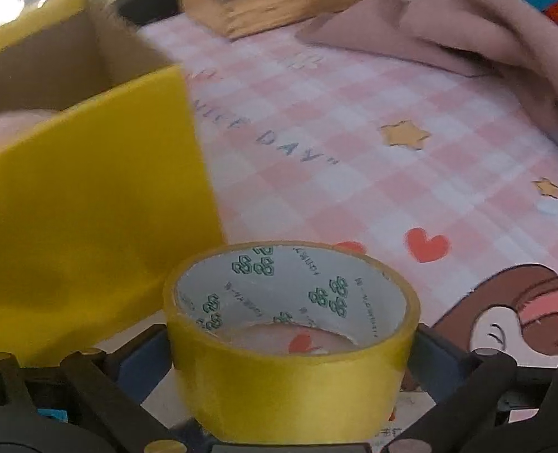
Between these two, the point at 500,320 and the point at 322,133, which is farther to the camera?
the point at 322,133

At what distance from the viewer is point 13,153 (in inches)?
4.52

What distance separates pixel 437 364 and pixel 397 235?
13.3cm

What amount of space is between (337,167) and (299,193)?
3.4cm

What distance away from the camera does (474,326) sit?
0.604 feet

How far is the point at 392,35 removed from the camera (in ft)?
1.122

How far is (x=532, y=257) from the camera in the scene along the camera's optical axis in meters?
0.206

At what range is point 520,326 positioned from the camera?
18.0 centimetres

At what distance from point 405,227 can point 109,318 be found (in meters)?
0.166

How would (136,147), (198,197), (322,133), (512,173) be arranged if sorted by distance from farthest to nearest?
(322,133) > (512,173) > (198,197) > (136,147)

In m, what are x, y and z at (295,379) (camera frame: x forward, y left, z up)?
(0.090, -0.004, -0.035)

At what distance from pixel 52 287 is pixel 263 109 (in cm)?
21.7

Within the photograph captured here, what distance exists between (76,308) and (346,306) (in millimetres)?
120

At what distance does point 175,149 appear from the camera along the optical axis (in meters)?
0.151

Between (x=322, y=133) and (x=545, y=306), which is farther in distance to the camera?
(x=322, y=133)

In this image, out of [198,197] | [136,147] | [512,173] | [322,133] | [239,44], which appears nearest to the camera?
[136,147]

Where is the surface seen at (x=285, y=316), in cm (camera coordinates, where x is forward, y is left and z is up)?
(15.6, -0.3, -3.5)

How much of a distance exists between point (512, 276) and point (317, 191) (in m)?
0.127

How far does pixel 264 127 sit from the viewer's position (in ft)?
0.991

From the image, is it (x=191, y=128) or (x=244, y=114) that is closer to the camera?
(x=191, y=128)

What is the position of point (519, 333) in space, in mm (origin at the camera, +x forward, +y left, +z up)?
(177, -120, -53)

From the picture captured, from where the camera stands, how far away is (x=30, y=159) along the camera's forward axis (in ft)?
0.394

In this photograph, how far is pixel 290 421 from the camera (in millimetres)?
96
